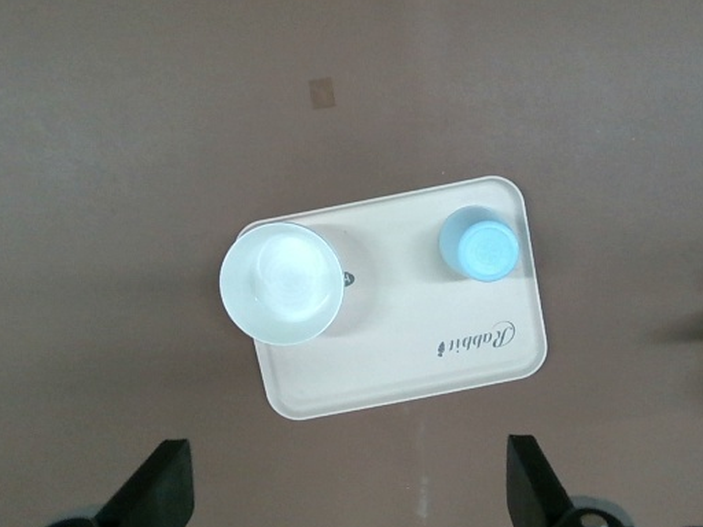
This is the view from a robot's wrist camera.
Prompt: I need to center on the light blue cup near 479,246. Shift left or right?
Response: right

Prompt: Robot self-check: advance 20 inches in gripper direction; still short of the light blue cup near 479,246? Answer yes or no.
Response: No.

Prompt: Measure how far the wide white bowl-like cup near 283,282 is from the gripper's fingertips. (Unit: inches) Leave out the unit.
Response: 15.6

Prompt: From the tips of the fingers, how far forward along the approach axis is the cream tray near 396,371, in inches? Leave out the unit.
Response: 16.0

